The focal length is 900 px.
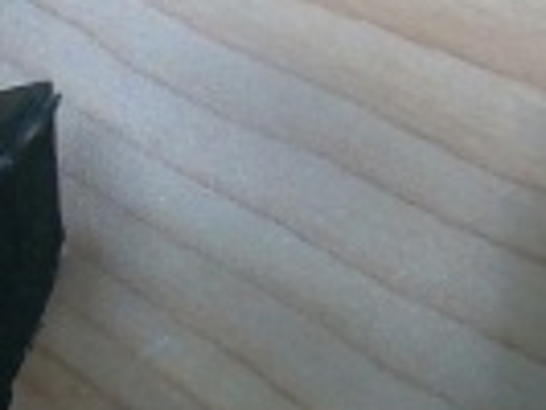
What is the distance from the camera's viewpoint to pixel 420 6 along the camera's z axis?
0.122 metres

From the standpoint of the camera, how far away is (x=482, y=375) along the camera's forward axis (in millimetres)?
103

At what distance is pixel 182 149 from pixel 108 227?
14 millimetres

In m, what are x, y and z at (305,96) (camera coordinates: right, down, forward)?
(0.004, -0.014, 0.116)

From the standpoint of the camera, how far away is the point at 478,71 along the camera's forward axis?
0.388ft

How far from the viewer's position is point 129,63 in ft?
0.386

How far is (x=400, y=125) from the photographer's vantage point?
11.5cm

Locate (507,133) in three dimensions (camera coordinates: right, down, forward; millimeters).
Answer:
(30, -9, 115)

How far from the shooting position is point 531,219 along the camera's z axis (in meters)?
0.110

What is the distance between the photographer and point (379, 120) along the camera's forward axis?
0.115 m

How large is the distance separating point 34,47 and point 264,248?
42 mm

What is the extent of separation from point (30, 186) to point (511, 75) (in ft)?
0.217

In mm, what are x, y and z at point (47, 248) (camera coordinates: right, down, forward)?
(-24, 4, 94)

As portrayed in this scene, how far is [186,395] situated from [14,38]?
53mm

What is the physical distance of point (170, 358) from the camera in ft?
0.337

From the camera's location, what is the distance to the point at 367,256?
0.108m

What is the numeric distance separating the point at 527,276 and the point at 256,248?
3.2 centimetres
